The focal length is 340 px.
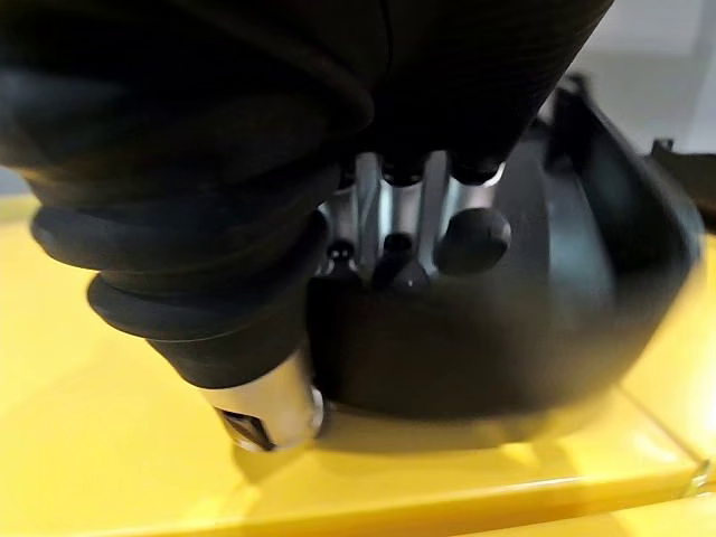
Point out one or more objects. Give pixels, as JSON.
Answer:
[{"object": "black plastic housing", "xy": [561, 302]}]

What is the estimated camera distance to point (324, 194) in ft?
0.234

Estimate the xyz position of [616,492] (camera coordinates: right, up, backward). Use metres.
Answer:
(0.090, -0.071, -0.112)

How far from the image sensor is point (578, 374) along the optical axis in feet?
0.394

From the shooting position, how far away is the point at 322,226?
76mm

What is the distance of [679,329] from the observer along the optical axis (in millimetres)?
158

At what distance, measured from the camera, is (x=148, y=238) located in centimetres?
5.3

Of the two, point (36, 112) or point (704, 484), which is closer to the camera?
point (36, 112)

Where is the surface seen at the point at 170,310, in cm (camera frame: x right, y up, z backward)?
(-3.2, -0.5, -6.1)

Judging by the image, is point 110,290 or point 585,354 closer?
point 110,290

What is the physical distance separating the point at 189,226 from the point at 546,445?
12.7cm

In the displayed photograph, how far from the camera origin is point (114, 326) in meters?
0.062

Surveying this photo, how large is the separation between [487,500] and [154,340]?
0.110m

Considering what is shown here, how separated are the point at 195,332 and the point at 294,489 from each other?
7.9 centimetres

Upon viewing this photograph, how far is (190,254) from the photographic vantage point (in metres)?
0.055

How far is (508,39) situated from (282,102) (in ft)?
0.131

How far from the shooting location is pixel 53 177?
1.90 inches

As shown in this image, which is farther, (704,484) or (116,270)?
(704,484)
